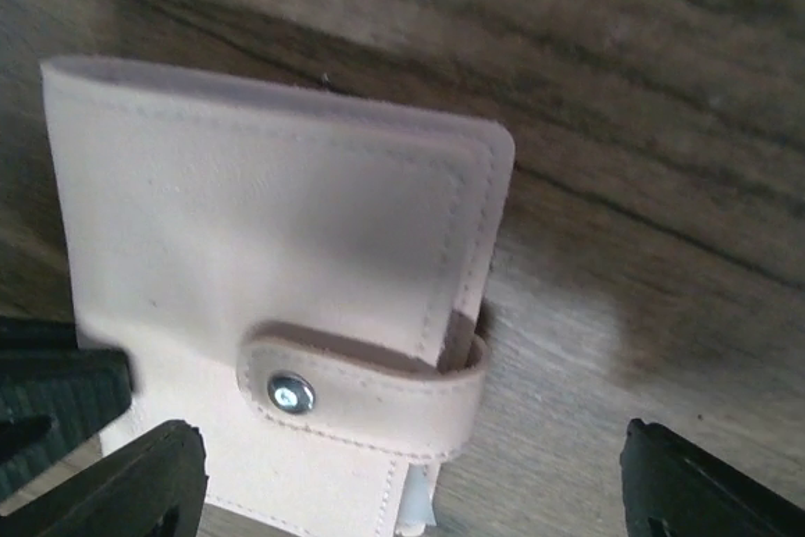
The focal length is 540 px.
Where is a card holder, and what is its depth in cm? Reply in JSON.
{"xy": [269, 231], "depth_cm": 9.1}
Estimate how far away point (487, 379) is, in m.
0.11
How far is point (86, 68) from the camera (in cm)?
8.8
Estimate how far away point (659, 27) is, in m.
0.08
